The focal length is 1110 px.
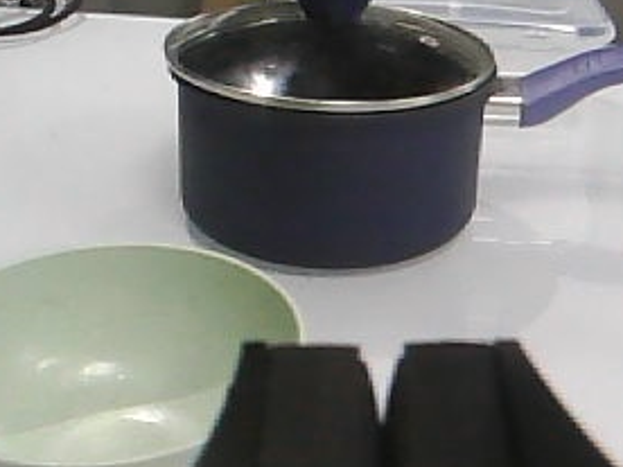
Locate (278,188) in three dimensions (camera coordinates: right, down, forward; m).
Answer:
(-0.016, -0.022, 0.534)

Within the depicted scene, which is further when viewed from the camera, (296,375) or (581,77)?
(581,77)

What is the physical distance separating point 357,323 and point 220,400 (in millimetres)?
81

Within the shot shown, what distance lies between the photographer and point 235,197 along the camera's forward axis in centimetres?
54.9

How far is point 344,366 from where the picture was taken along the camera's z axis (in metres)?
0.107

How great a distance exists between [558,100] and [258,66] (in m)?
0.159

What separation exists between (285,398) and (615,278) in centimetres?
48.0

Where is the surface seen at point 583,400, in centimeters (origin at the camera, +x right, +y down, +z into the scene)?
(11.3, 6.9, 46.5)

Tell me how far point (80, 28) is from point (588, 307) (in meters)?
0.507

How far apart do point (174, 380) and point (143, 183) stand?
19.0cm

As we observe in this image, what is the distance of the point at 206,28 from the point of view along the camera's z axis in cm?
59.1

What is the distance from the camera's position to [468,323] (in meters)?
0.513

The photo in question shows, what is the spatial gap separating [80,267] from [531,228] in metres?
0.256

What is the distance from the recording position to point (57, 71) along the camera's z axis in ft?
2.577

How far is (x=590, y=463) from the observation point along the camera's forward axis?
0.304 feet

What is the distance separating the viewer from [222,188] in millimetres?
552

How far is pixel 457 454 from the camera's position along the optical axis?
0.096 m

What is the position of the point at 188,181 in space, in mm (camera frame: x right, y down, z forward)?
(-64, -27, 578)

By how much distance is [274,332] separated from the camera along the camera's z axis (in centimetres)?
43.1
